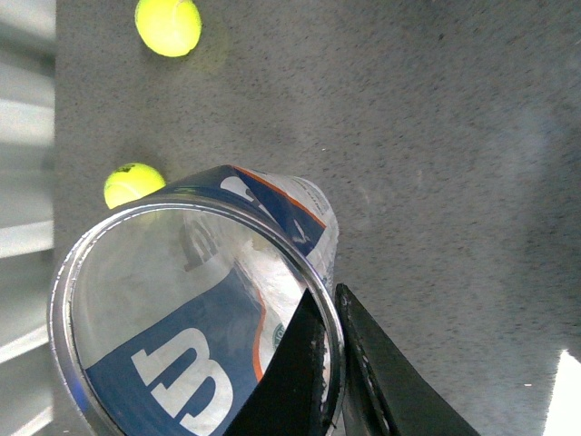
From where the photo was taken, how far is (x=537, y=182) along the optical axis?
0.326m

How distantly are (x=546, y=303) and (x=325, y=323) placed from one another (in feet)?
1.131

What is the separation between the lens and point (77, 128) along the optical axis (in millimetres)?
488

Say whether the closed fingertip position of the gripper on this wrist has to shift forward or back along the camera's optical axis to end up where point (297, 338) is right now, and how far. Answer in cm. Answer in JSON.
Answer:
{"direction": "back", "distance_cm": 2.5}

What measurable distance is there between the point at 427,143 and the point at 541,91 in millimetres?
104

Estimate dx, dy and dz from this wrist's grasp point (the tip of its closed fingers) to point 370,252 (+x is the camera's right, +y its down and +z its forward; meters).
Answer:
(0.074, 0.009, 0.273)

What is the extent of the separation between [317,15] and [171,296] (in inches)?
13.71

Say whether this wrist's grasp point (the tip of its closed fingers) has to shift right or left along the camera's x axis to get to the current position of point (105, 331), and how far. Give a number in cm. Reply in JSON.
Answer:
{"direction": "left", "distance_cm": 6.2}

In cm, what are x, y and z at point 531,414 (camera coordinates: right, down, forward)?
(23.2, 18.4, 34.6)

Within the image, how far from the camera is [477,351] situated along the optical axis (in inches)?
13.95

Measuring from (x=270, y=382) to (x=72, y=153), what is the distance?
21.14 inches

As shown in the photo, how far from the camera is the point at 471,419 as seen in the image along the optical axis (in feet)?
1.189

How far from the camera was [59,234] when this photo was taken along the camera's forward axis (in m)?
0.520

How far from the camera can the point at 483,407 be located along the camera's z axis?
35.8 cm

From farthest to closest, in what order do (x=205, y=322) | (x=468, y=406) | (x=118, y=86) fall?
(x=118, y=86)
(x=468, y=406)
(x=205, y=322)

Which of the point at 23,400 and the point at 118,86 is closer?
the point at 118,86

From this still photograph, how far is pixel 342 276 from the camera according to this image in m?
0.385

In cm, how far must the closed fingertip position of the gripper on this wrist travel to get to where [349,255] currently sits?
28.5

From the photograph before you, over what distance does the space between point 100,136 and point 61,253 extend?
0.186 meters

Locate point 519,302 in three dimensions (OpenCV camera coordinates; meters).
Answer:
(0.217, 0.074, 0.339)

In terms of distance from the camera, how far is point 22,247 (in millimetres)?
486

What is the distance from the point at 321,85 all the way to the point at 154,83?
211mm

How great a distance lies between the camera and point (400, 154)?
0.358 meters

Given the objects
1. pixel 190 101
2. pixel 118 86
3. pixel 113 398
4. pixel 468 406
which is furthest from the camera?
pixel 118 86

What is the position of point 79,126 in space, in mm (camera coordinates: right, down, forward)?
(-285, -131, 486)

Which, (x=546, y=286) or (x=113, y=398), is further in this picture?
(x=546, y=286)

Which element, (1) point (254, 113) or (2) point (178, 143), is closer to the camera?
(1) point (254, 113)
